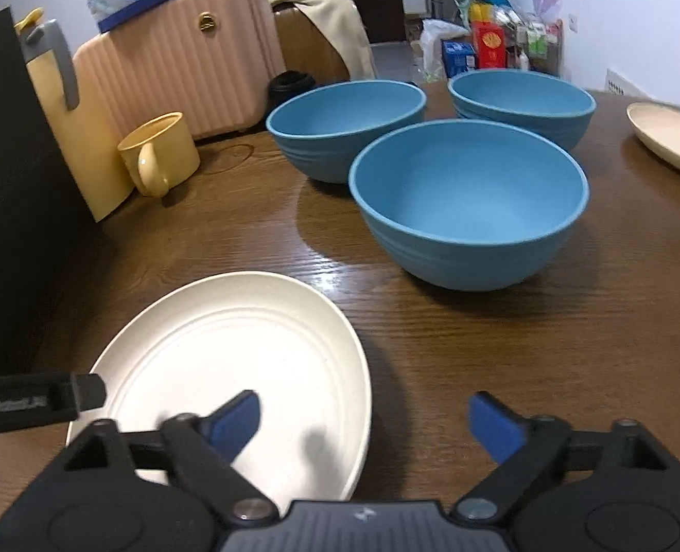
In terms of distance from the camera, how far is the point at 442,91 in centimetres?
52.3

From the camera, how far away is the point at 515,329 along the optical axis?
0.221m

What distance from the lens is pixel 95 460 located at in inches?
2.84

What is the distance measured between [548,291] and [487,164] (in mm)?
110

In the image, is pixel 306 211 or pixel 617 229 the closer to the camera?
pixel 617 229

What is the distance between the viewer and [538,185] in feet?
0.811

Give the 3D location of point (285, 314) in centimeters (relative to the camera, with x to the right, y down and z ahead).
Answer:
(-3.4, 2.4, 23.8)

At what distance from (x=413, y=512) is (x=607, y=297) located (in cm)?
24.4

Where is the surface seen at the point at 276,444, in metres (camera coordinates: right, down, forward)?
(-0.036, 0.091, 0.193)

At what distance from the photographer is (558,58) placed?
5.132 ft

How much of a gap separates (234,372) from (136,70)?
1.584ft

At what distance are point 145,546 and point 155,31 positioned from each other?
0.571 m

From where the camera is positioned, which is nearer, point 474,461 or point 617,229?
point 474,461

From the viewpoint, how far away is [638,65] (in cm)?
88.6

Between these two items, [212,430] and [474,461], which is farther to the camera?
[474,461]

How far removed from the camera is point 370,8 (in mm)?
3817

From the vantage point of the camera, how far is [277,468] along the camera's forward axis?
0.183 metres

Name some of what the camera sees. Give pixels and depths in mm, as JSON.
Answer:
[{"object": "yellow mug", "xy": [160, 152], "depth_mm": 418}, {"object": "yellow board", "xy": [83, 152], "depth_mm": 389}, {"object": "pink suitcase", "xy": [180, 64], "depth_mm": 442}]
